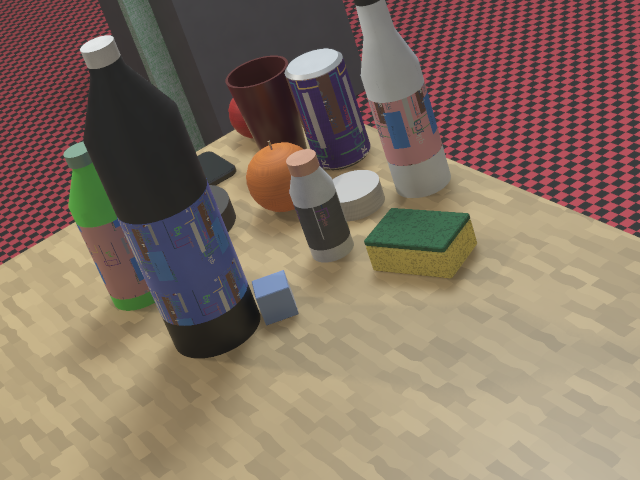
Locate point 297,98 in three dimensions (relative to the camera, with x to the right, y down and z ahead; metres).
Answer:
(-0.024, -0.154, 1.411)

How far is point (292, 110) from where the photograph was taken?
1473 mm

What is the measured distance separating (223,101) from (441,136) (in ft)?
1.640

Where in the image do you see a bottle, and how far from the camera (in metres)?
[318, 208], 1.264 metres

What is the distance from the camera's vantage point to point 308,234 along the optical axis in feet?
4.221

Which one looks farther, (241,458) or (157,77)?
(157,77)

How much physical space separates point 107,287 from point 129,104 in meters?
0.288

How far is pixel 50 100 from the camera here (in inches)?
145.51

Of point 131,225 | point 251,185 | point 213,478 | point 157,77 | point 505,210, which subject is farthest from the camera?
point 157,77

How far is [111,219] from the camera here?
1.275m

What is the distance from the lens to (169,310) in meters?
1.200

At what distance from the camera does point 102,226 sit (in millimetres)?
1276

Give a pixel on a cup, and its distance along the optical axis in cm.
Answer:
(266, 101), 144.8 cm

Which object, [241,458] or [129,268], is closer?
[241,458]

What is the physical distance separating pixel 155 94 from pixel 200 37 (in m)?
1.767

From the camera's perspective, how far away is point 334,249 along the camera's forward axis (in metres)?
1.289

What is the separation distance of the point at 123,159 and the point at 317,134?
14.23 inches

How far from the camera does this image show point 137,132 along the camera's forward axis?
1100 millimetres

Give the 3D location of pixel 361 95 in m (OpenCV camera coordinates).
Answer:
(0.100, -0.348, 3.130)
